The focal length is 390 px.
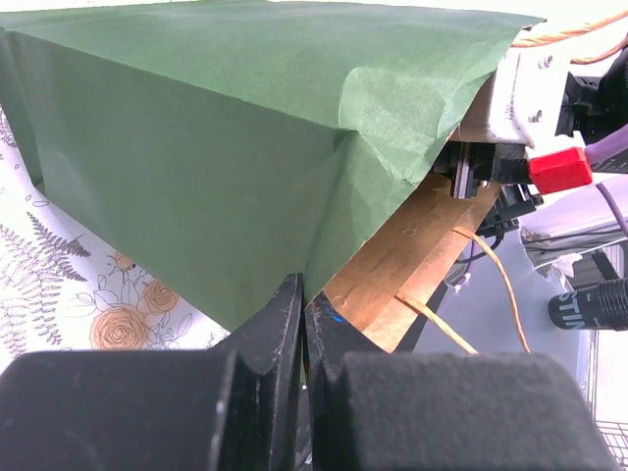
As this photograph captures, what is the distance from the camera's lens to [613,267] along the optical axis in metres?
0.935

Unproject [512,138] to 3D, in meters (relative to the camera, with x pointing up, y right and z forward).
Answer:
(0.039, 0.081, 0.150)

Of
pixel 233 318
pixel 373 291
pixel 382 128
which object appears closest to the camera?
pixel 382 128

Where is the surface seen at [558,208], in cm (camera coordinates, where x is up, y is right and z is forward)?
(5.7, 47.2, 71.2)

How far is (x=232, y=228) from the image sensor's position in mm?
141

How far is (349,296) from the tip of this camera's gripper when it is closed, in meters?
0.055

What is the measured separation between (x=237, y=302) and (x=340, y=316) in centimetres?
6.6

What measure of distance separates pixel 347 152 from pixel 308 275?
0.130ft

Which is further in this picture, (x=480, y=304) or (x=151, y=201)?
(x=480, y=304)

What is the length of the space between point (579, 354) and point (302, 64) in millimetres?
896

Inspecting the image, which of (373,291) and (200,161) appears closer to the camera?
(200,161)

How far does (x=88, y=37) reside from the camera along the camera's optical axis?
0.165m

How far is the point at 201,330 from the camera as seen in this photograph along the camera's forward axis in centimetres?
31.5

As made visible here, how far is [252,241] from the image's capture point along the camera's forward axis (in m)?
0.137

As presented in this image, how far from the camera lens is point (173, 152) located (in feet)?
0.481

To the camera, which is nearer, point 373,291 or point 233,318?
point 233,318

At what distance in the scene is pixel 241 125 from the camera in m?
0.124

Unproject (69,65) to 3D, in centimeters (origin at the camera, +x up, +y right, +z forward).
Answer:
(7.7, -10.4, 16.7)

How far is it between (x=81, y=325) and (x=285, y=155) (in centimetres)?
22.5

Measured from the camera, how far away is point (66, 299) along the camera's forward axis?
263 mm

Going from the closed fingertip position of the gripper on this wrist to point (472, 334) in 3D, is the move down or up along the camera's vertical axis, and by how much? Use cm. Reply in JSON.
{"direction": "down", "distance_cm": 12.1}

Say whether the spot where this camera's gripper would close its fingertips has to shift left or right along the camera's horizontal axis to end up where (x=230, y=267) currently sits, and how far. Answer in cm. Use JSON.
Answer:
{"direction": "left", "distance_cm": 2.8}

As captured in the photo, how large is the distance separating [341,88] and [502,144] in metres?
0.083

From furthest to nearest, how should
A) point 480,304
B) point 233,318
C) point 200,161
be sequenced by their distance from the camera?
point 480,304 > point 233,318 > point 200,161

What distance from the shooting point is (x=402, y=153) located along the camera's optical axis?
0.348ft

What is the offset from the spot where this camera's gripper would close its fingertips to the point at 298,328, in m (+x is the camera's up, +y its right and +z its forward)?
(-0.007, -0.001, -0.041)
